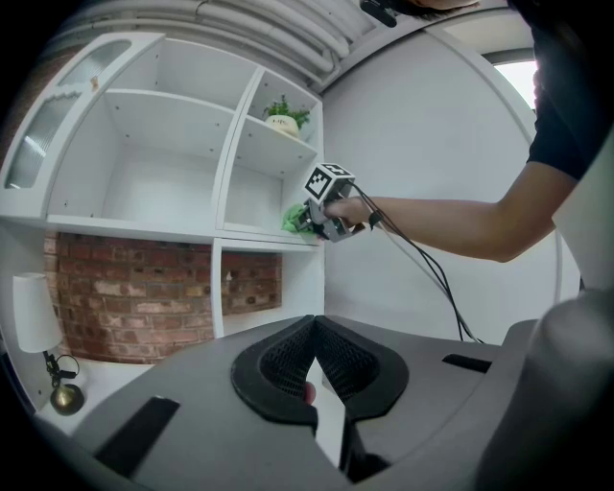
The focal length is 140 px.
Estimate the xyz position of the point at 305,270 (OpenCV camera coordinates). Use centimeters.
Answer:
(-1.6, 8.5, 47.0)

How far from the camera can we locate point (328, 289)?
852 mm

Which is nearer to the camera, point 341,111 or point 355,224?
point 355,224

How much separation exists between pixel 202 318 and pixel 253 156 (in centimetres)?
63.9

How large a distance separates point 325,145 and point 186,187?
94.1 centimetres

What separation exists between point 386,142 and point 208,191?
0.85 metres

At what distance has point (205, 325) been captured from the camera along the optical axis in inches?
17.79

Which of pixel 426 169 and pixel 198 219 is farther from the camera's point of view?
pixel 426 169

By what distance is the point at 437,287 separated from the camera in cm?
44.0

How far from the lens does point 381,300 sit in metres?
0.61

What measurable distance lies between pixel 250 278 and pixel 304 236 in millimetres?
348

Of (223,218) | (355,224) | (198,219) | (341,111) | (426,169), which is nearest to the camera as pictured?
(223,218)

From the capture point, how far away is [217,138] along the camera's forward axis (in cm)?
34.4

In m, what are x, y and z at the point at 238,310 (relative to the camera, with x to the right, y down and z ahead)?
(-0.301, 0.274, 0.542)

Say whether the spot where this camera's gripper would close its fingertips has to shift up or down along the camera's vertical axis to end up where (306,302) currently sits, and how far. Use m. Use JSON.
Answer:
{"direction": "down", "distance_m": 0.139}

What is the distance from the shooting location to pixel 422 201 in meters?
0.20

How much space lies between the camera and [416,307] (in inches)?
19.33

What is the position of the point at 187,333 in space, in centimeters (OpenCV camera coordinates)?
(-46.7, 33.7, 40.3)

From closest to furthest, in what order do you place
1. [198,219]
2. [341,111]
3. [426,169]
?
[198,219] < [426,169] < [341,111]

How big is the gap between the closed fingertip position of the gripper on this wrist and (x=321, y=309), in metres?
0.36

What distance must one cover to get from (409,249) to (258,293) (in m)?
0.67

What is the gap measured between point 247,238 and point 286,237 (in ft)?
0.33

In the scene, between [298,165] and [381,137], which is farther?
[381,137]

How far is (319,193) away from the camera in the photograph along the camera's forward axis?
0.28 meters

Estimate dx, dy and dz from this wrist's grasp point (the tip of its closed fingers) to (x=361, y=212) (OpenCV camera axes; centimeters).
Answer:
(9.3, -11.8, 16.7)

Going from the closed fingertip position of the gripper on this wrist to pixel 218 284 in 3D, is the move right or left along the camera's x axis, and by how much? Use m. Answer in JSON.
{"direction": "left", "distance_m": 0.191}

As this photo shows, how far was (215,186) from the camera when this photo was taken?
260 mm
